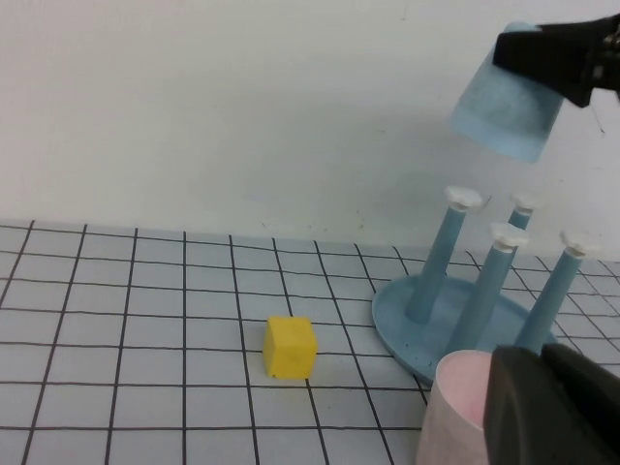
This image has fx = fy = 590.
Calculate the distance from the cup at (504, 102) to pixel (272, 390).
250 mm

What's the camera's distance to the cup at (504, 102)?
340 mm

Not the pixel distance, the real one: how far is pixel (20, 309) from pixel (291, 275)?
227 mm

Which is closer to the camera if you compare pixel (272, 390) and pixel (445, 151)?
Pixel (272, 390)

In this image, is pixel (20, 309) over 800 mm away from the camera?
No

